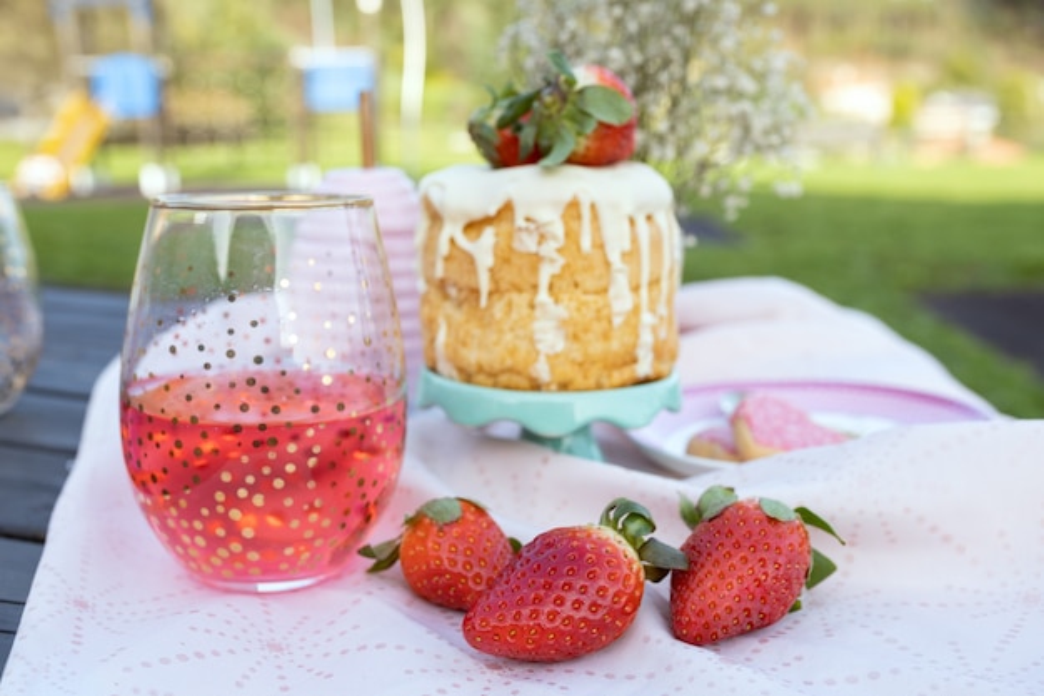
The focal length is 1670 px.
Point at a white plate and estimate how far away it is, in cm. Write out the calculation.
Position in the image: (806, 396)
Opposite edges: (629, 433), (986, 413)
Size in pixels = √((986 - 629)² + (433 - 413)²) = 358 px
Real size ≈ 15.4 cm
Depth = focal length · real size / size in pixels = 1670 · 15.4 / 358 = 71.8 cm
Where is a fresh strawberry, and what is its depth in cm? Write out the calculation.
Position in the image: (571, 588)
Opposite edges: (472, 646), (656, 539)
Size in pixels = √((656 - 472)² + (646 - 539)²) = 213 px
Real size ≈ 6.3 cm
Depth = focal length · real size / size in pixels = 1670 · 6.3 / 213 = 49.4 cm
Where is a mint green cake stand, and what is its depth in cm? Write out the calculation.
Position in the image: (551, 409)
Opposite edges: (417, 403), (677, 409)
Size in pixels = √((677 - 417)² + (409 - 403)²) = 260 px
Real size ≈ 9.8 cm
Depth = focal length · real size / size in pixels = 1670 · 9.8 / 260 = 62.9 cm
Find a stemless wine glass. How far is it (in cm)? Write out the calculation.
Position in the image: (264, 384)
Opposite edges: (261, 194), (264, 591)
Size in pixels = √((264 - 261)² + (591 - 194)²) = 397 px
Real size ≈ 12.7 cm
Depth = focal length · real size / size in pixels = 1670 · 12.7 / 397 = 53.4 cm
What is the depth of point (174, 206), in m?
0.531
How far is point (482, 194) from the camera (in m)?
0.627
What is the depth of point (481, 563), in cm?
53.2
